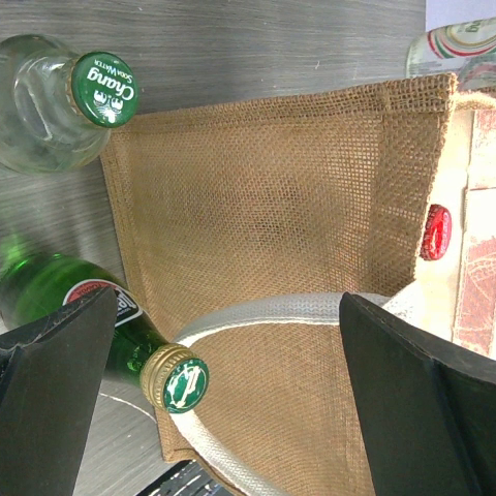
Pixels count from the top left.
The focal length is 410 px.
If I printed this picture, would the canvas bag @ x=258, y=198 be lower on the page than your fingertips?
no
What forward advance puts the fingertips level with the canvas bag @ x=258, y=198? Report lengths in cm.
8.7 centimeters
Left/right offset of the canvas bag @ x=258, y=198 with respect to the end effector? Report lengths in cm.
right by 1.7 centimeters
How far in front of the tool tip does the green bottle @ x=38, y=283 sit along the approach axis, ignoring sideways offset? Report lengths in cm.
5.2 centimeters
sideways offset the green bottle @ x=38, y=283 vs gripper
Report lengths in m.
left by 0.112 meters
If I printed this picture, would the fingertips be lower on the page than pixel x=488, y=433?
no
